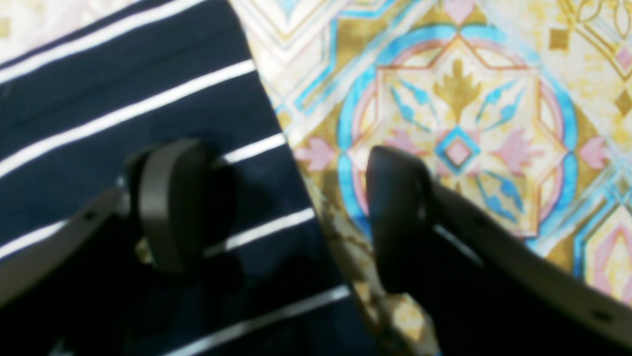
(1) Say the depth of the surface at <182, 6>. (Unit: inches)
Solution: Approximately 4.5 inches
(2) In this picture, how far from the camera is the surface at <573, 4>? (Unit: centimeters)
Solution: Approximately 13.4 centimeters
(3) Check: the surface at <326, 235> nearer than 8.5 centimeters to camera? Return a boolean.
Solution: False
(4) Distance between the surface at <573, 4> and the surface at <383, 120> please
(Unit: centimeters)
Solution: Approximately 8.1 centimeters
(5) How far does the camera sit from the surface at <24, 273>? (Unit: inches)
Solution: Approximately 2.2 inches
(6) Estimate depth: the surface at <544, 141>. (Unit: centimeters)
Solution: Approximately 13.2 centimeters
